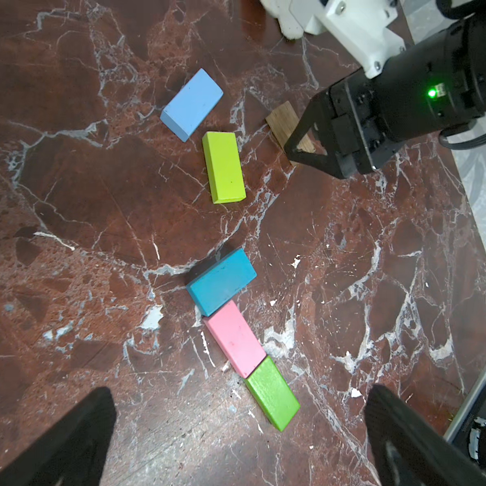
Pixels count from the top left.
What is the true length of the green block located at <270, 389>, not its size in pixels, in centimeters? Number only. 5.9
Is the green block located at <270, 389> more than 1.5 centimetres in width? Yes or no? Yes
